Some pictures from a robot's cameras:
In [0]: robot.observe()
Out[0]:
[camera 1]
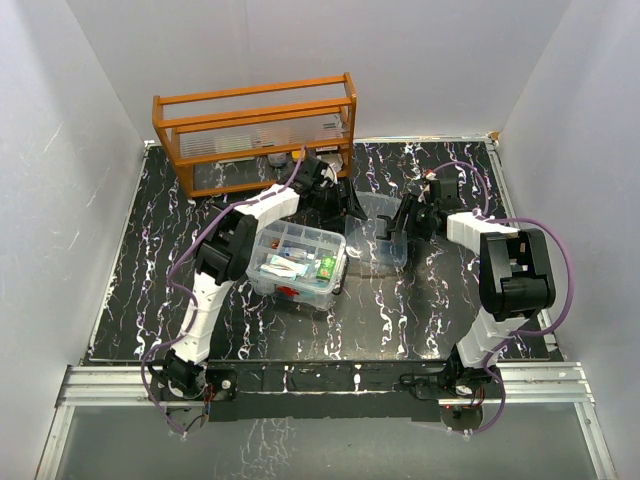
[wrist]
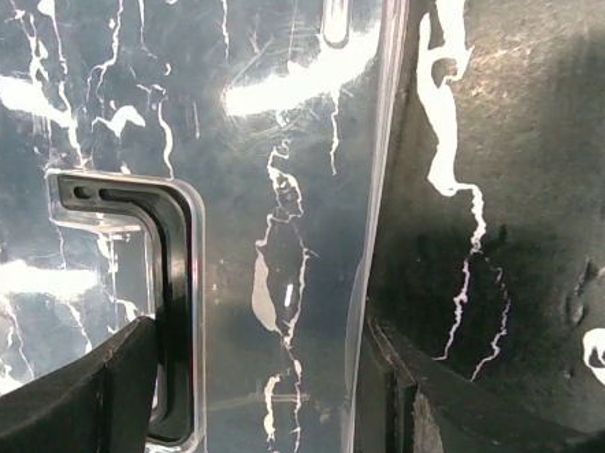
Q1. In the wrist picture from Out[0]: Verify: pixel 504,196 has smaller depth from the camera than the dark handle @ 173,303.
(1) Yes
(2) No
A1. 1

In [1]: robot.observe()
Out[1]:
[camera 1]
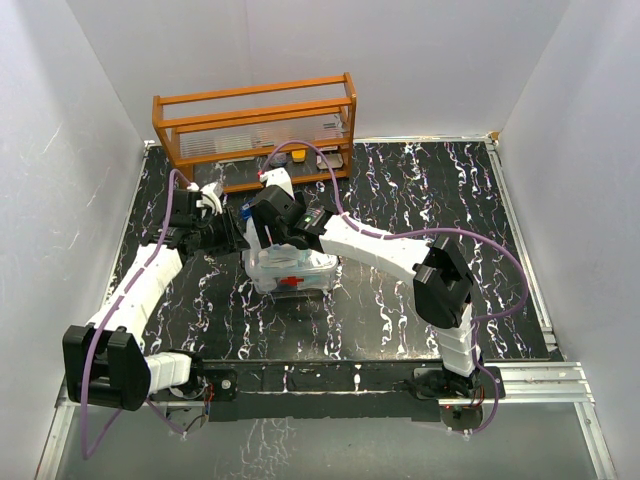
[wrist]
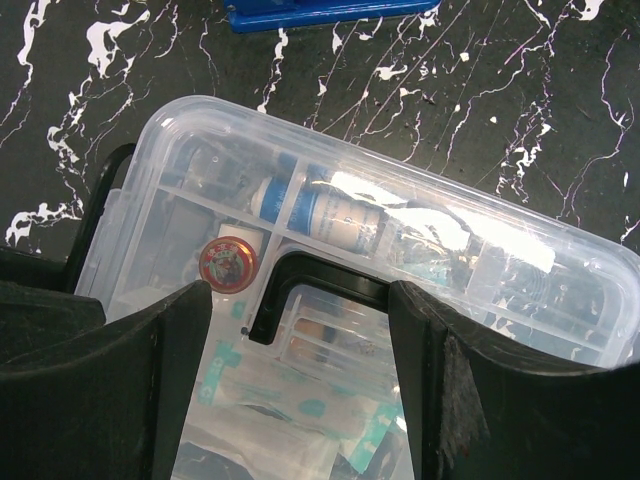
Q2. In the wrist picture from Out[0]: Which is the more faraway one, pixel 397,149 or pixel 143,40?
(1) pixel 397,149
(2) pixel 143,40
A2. 2

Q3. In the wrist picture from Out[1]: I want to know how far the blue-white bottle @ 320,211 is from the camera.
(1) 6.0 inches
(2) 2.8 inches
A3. 1

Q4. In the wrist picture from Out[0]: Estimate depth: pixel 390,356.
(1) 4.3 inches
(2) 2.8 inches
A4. 1

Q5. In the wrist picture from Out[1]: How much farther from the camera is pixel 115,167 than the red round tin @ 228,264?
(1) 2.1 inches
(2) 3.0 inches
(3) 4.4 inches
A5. 3

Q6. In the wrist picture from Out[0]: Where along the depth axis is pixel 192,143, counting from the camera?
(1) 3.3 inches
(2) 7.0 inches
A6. 2

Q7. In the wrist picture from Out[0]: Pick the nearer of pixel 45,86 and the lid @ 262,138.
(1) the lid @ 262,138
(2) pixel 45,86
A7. 1

